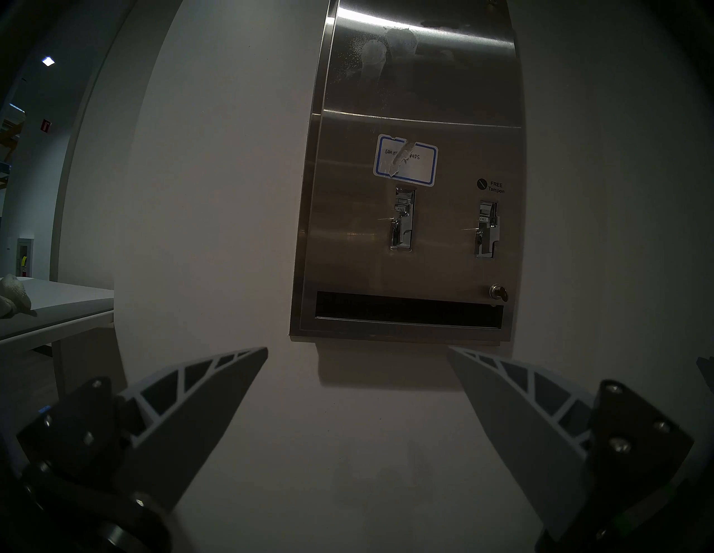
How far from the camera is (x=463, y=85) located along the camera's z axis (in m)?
0.36

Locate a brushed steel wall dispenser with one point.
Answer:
(347, 239)

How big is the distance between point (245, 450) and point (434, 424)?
0.31 m

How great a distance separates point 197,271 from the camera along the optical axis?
0.38 meters

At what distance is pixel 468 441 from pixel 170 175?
646mm

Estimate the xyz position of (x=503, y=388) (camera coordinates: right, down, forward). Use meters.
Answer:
(0.045, 0.034, 0.078)

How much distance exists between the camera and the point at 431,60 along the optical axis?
357mm

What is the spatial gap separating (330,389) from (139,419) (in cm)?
37.2

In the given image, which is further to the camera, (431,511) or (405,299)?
(431,511)

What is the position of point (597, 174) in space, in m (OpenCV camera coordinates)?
(0.490, -0.210, 0.464)

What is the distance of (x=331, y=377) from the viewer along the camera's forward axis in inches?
16.06

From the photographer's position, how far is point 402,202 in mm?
358

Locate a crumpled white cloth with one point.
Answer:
(11, 295)

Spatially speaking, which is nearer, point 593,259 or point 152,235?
point 152,235

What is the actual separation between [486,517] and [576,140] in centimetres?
76.7

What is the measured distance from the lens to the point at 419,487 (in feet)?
1.40

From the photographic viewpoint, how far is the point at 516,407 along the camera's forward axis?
2.80 inches

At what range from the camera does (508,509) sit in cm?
44.9

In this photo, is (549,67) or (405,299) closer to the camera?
(405,299)
